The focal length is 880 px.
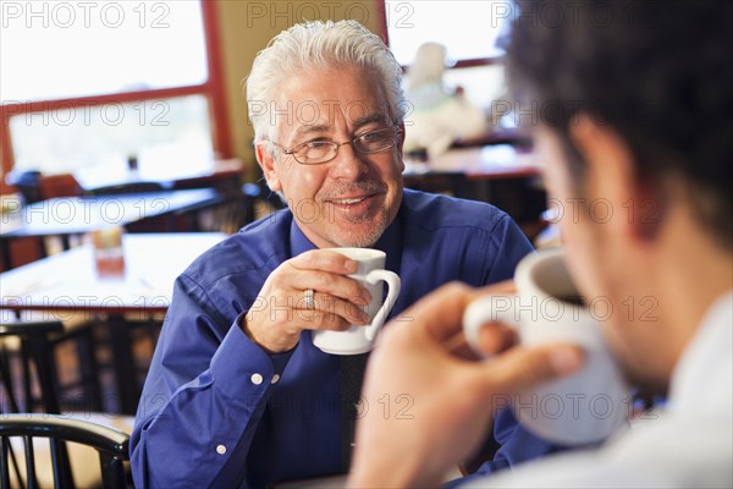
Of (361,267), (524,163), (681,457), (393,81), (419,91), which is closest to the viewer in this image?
(681,457)

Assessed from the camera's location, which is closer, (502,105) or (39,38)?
(502,105)

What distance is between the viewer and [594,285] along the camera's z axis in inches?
23.5

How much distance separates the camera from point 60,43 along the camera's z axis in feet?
24.4

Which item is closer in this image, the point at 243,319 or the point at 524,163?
the point at 243,319

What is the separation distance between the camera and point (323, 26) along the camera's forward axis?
5.65 feet

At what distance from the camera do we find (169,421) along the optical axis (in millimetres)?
1473

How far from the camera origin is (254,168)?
306 inches

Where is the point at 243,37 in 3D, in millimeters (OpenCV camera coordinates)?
(-1088, -1835, 7762)

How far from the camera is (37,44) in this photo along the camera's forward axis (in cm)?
732

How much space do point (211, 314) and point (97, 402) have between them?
2.65 metres

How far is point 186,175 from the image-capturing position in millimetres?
6055

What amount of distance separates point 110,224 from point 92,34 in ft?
13.3

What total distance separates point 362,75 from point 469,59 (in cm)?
599

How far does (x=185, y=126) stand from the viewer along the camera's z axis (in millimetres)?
7898

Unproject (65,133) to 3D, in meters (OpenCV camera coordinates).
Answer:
(-2.59, -0.95, 7.54)

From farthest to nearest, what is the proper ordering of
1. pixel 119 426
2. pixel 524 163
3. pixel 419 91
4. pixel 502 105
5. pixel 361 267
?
pixel 419 91 → pixel 524 163 → pixel 119 426 → pixel 361 267 → pixel 502 105

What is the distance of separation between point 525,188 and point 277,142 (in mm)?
4632

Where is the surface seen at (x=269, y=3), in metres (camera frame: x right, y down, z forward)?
(-0.59, -1.45, 5.28)

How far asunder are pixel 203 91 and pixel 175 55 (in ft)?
1.30

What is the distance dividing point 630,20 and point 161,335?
4.27ft

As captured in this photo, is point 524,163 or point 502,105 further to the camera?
point 524,163

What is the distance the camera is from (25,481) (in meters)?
2.41
